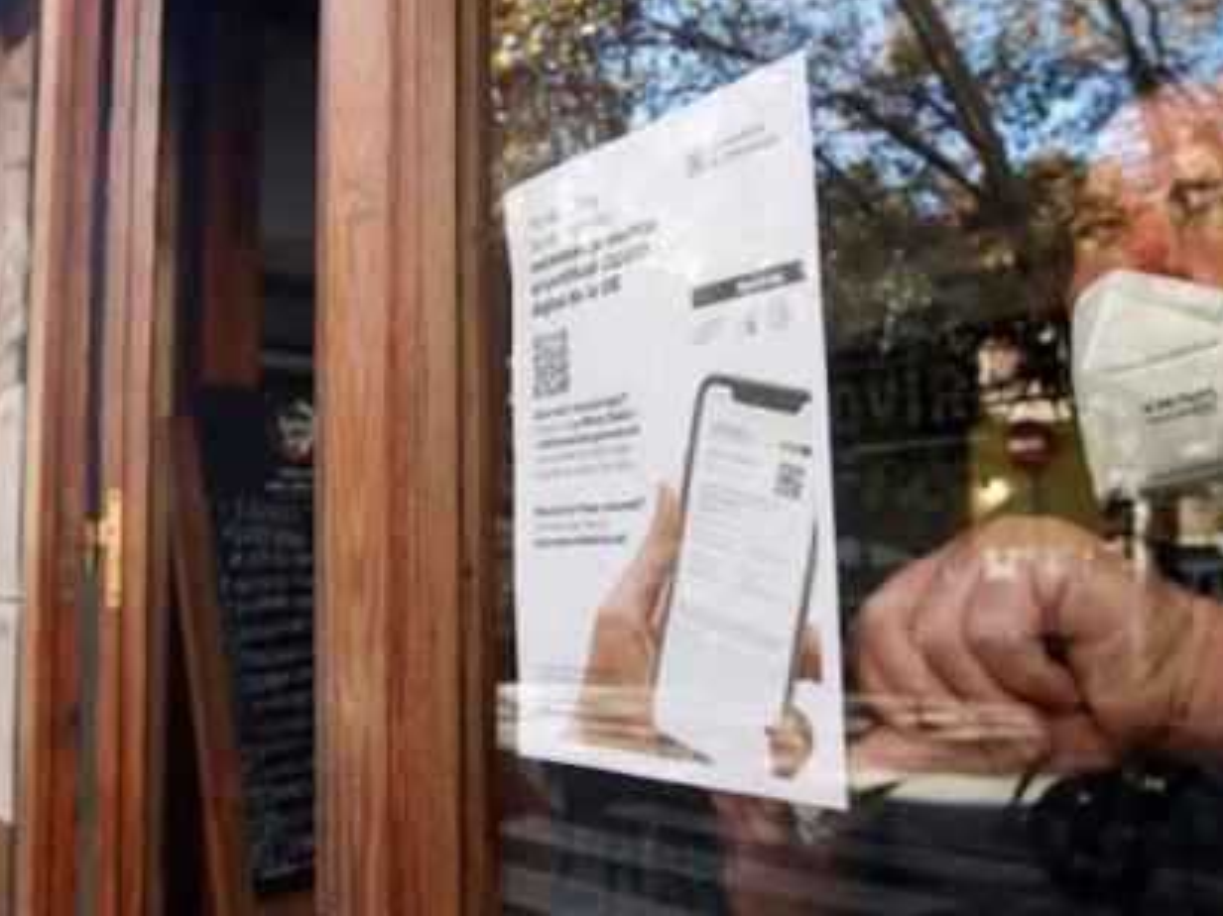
How long does the white poster seen at (679, 456) measure from end to end in mm?
Answer: 264
distance from camera to the white poster seen at (679, 456) in mm?
Answer: 867
